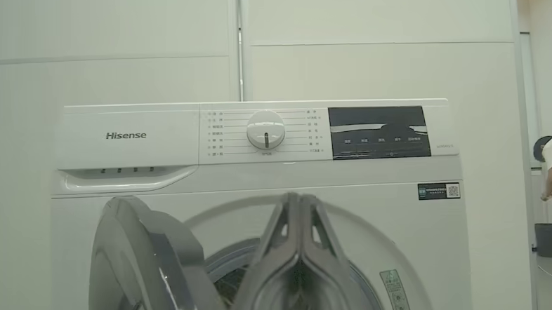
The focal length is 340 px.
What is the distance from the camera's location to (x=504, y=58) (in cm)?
106.0

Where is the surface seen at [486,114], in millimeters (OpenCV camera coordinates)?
(678, -130, 1055)

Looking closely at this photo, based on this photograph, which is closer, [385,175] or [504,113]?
[385,175]

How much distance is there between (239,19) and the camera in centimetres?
105.1

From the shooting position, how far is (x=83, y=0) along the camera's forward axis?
1.053 metres

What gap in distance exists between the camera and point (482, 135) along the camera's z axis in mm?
1053

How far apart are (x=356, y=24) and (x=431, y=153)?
28.16 inches

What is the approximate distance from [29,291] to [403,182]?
1.172m

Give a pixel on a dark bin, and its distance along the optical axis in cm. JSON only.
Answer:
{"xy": [548, 240], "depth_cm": 271.9}

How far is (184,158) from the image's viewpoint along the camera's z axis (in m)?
0.427

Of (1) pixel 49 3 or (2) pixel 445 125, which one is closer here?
(2) pixel 445 125

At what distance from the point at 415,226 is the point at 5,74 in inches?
47.93

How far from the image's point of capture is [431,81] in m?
1.052

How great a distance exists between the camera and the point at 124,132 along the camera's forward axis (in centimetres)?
42.9

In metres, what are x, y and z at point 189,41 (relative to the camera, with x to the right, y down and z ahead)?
(-0.253, -0.332, 1.044)

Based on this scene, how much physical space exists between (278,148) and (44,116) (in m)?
0.942

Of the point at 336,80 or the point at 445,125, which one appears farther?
the point at 336,80

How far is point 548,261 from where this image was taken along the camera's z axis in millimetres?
2580

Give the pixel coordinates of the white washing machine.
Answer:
(136,210)
